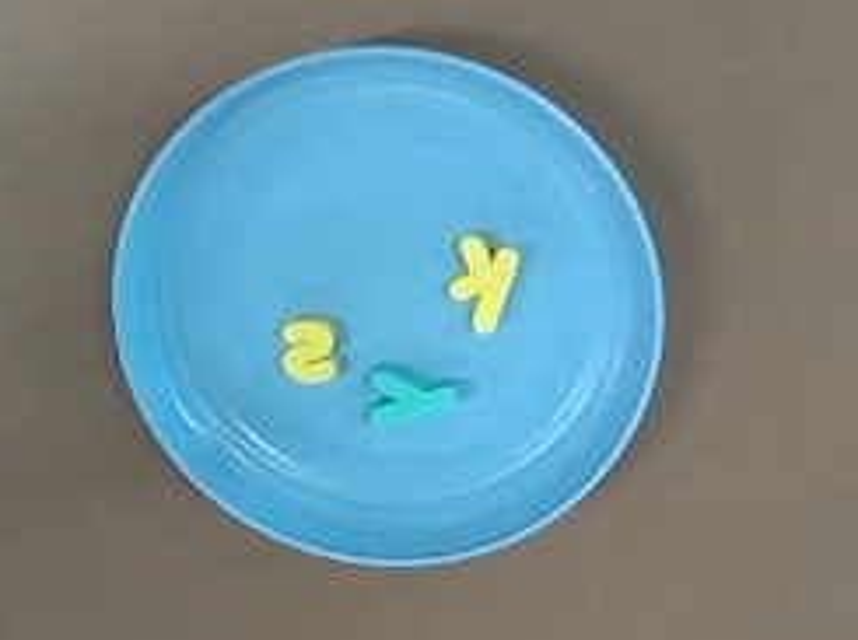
I'm wondering whether the blue plate is less wide than 10 inches.
Answer: Yep
